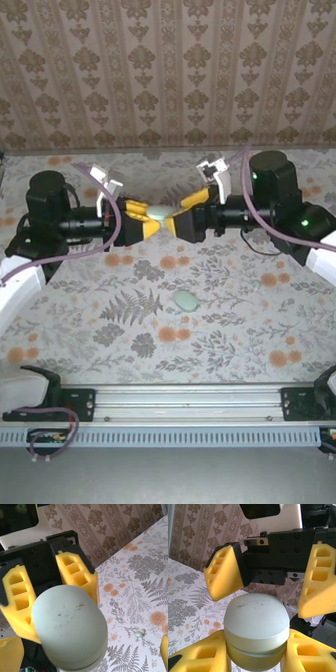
**To have my jaws aim straight at the case seen at column 68, row 623, which way in my camera view: up or down?**
Up.

**Relative to the hand, does the case seen at column 68, row 623 fall on the left or right?**
Left.

